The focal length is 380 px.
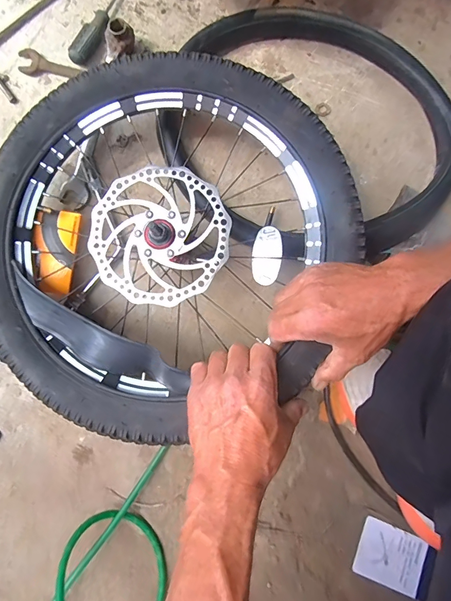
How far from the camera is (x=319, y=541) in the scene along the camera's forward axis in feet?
1.760

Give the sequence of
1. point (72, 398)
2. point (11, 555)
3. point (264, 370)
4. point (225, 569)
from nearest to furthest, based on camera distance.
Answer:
1. point (225, 569)
2. point (264, 370)
3. point (72, 398)
4. point (11, 555)

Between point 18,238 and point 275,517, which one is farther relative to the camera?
point 275,517

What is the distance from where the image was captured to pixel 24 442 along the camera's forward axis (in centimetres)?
51.1

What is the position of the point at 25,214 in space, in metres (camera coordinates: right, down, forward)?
(-0.243, -0.106, 0.443)

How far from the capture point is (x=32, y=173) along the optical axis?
433mm

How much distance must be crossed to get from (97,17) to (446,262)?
1.882 feet

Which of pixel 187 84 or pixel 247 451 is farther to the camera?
pixel 187 84

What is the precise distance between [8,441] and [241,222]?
1.399 ft

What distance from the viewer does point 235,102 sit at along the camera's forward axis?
0.432 metres

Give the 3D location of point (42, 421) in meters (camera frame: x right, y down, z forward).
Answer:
(-0.245, 0.158, 0.512)

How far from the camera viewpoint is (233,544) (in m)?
0.291

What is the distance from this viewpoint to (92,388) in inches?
16.70

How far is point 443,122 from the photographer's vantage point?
0.592 meters

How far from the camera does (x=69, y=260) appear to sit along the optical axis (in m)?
0.472

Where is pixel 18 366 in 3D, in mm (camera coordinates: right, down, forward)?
(-229, 71, 417)

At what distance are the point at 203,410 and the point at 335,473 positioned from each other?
294 mm

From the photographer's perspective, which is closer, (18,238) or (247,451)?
(247,451)

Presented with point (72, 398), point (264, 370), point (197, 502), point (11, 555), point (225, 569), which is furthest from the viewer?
point (11, 555)

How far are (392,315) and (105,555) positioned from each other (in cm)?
44.2

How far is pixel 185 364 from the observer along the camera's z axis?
1.681 ft

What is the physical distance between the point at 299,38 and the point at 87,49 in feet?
1.117

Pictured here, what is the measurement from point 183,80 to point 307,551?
0.615 meters
